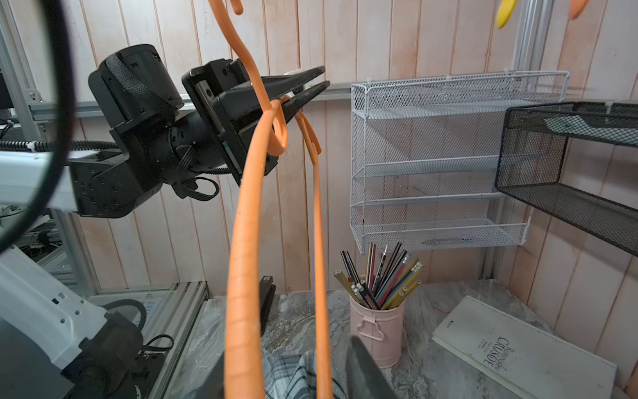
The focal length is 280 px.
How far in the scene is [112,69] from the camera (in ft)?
0.725

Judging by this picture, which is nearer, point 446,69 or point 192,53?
point 192,53

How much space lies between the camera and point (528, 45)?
57.4 cm

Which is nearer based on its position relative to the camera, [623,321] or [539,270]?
[623,321]

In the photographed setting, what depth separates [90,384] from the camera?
33.8 cm

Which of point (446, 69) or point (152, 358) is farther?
point (446, 69)

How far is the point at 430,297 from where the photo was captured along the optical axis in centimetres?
64.4

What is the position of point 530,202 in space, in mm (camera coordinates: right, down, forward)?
(321, 5, 448)

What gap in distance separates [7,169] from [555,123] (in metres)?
0.658

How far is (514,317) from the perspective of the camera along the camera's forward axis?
0.570m

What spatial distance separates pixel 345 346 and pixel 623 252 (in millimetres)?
484

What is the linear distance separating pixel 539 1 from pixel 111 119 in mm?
734

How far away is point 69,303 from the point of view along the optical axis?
0.332 metres

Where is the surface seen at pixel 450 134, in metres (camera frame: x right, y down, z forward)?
(0.260, -0.122, 0.571)

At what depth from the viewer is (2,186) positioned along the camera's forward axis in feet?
0.817

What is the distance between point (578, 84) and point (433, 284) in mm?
450

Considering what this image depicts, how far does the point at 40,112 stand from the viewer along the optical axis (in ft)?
1.718
